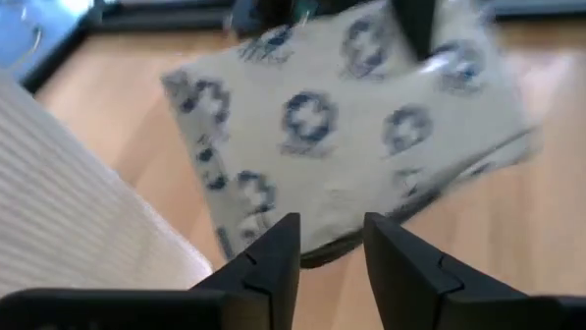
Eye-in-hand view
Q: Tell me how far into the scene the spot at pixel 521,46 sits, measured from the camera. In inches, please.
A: 11.9
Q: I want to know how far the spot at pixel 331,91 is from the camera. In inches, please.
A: 6.6
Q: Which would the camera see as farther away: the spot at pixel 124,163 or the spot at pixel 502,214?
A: spot at pixel 124,163
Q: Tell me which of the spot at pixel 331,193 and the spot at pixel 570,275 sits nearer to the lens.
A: spot at pixel 331,193
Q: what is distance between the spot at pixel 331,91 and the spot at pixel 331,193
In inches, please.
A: 2.1
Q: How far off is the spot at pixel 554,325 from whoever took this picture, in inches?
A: 1.3
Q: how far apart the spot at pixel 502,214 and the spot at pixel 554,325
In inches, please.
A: 9.2
